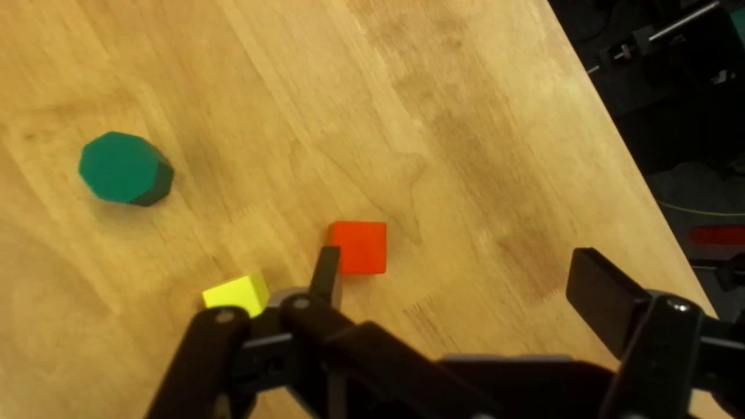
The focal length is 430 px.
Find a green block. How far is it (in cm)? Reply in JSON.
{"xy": [119, 169], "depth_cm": 22.9}
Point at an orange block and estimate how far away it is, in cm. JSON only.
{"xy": [361, 247], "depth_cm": 26.4}
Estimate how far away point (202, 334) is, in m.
0.10
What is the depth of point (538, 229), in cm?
32.1
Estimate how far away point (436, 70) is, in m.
0.31
